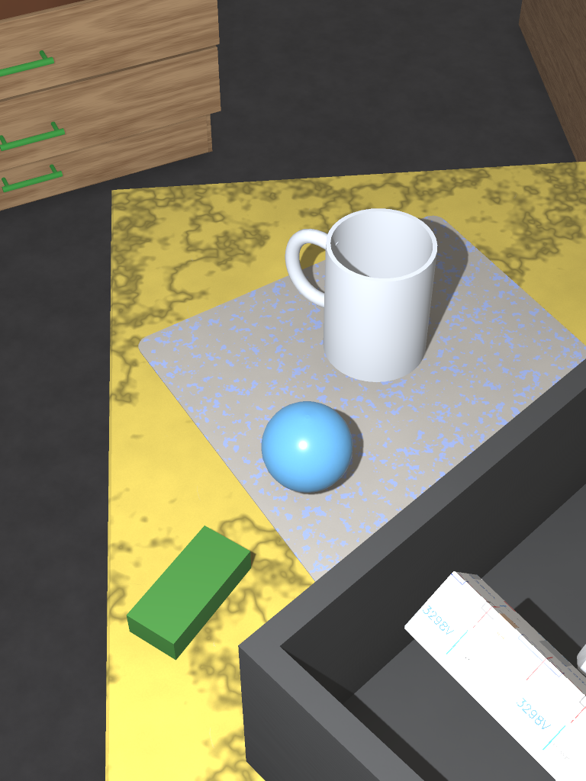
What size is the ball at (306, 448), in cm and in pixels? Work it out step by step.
Physical span ≈ 5.5 cm
Edges: (306, 401), (306, 492)
Span in pixels = 492 - 401 = 91 px
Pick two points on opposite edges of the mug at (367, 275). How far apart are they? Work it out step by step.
Physical span ≈ 11.6 cm
Edges: (348, 215), (401, 377)
Span in pixels = √((401 - 348)² + (377 - 215)²) = 170 px
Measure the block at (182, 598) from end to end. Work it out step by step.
Physical span ≈ 7.6 cm
Edges: (147, 642), (230, 540)
Span in pixels = √((230 - 147)² + (642 - 540)²) = 132 px
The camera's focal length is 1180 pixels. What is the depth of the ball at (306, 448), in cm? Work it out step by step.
Distance from the camera = focal length × physical span / span in pixels = 1180 × 5.5 / 91 = 71.3 cm
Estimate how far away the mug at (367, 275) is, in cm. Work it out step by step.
Distance from the camera = focal length × physical span / span in pixels = 1180 × 11.6 / 170 = 80.5 cm
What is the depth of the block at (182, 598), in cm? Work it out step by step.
Distance from the camera = focal length × physical span / span in pixels = 1180 × 7.6 / 132 = 67.9 cm
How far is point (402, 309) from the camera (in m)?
0.759
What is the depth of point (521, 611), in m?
0.683
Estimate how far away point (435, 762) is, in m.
0.621
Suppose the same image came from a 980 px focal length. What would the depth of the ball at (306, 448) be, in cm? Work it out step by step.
Distance from the camera = focal length × physical span / span in pixels = 980 × 5.5 / 91 = 59.2 cm
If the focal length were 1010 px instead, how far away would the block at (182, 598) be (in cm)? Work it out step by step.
Distance from the camera = focal length × physical span / span in pixels = 1010 × 7.6 / 132 = 58.2 cm
